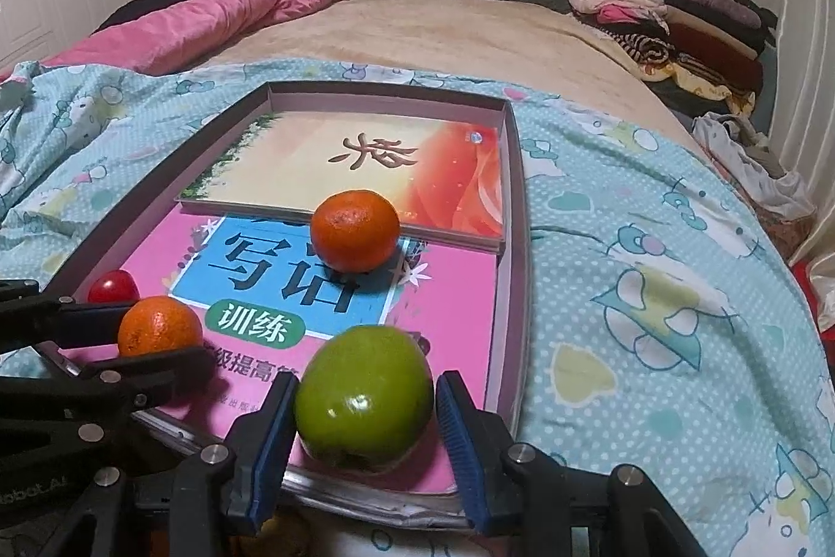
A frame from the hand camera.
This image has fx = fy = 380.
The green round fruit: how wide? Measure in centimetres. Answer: Approx. 4.0cm.
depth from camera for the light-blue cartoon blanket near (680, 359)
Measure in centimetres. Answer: Approx. 14.1cm.
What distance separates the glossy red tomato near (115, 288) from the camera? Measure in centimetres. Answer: Approx. 15.2cm.
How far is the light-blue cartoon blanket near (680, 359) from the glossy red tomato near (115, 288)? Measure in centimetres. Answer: Approx. 28.4cm.
